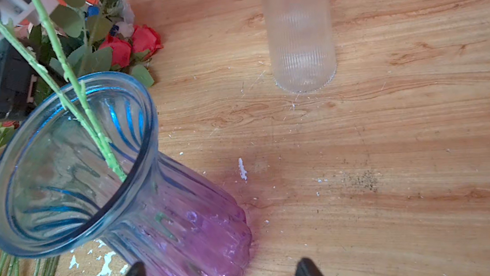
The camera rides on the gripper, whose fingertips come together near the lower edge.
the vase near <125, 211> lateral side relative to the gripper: left
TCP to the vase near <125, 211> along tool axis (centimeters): 4
